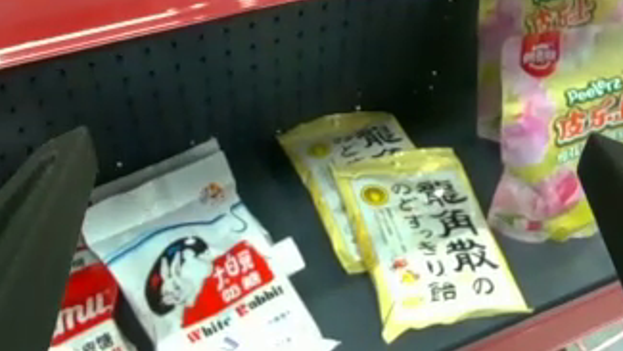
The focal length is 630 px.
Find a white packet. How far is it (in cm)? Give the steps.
Location: (177, 238)
Opposite edges: (143, 327), (294, 250)
Apparent span = √((294 − 143)² + (327 − 250)²) = 169 px
True span ≈ 14.0 cm
Distance = focal length × true span / apparent span = 630 × 14.0 / 169 = 52.2 cm
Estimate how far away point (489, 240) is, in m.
0.572
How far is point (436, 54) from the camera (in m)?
0.676
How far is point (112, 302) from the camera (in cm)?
49.3
